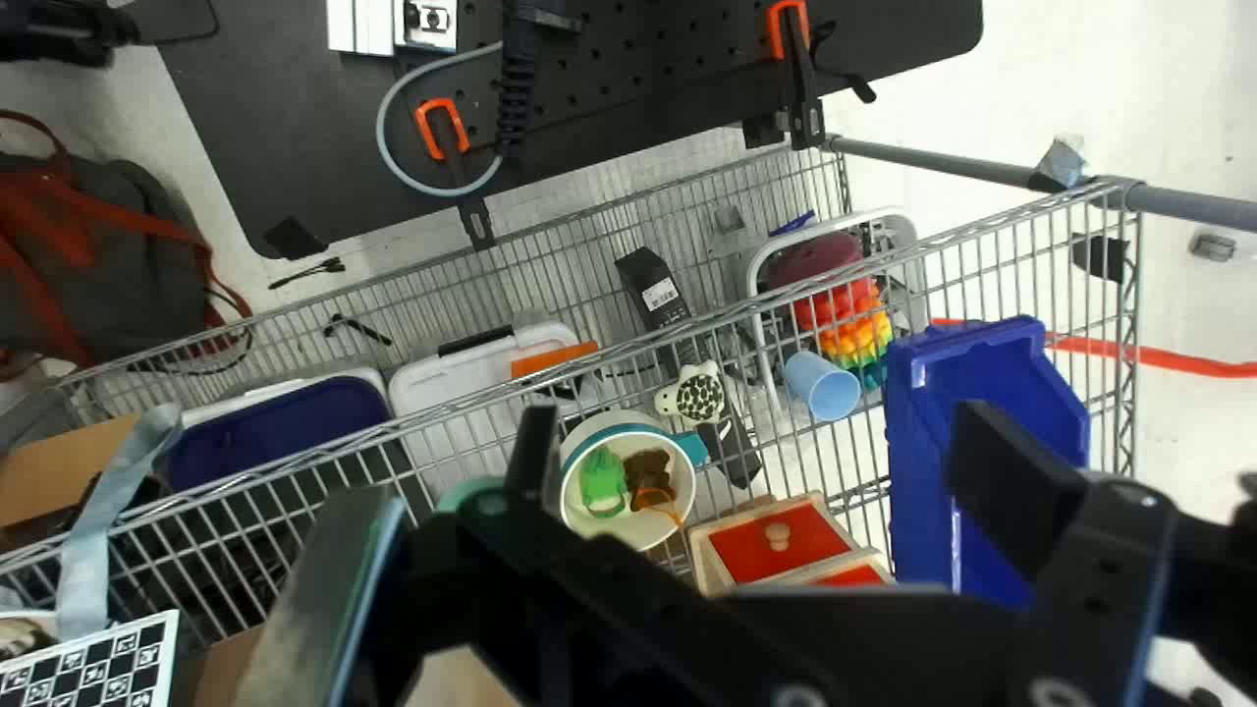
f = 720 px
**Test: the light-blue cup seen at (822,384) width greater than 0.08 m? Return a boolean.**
false

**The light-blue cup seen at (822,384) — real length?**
around 0.078 m

